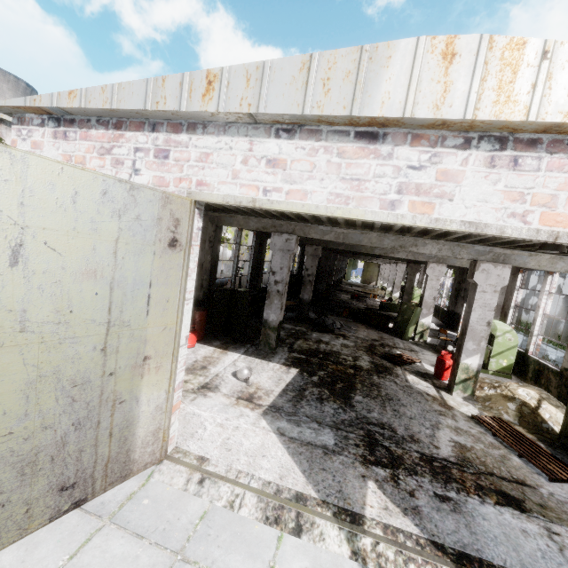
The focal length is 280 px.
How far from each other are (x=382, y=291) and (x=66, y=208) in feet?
117

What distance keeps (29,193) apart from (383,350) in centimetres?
1175

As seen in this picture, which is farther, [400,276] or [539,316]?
[400,276]

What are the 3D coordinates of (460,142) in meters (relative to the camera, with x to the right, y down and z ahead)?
(1.87, -1.51, 3.02)

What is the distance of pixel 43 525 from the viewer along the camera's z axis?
121 inches

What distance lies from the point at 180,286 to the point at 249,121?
2.33m

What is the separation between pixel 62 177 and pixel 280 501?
4.61 metres

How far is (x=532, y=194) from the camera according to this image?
114 inches

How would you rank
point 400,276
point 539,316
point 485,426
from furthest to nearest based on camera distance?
point 400,276 → point 539,316 → point 485,426

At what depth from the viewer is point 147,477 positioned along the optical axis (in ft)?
13.3

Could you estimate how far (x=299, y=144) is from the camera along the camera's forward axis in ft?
11.4

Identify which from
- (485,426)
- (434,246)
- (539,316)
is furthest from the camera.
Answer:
(539,316)

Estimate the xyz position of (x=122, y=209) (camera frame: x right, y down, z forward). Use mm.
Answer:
(-1784, -816, 3129)

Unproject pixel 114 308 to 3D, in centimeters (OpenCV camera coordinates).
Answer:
(-195, 28, 327)

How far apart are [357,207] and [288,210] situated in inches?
32.6

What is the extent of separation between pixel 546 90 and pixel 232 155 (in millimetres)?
3255

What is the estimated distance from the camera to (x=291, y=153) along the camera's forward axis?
349 cm

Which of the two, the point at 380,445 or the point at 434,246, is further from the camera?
the point at 434,246

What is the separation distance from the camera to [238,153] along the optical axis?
12.0 feet

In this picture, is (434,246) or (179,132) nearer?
(179,132)

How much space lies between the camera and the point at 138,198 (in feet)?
10.7

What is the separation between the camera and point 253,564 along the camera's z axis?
3148 millimetres

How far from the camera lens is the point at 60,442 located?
3.07 metres
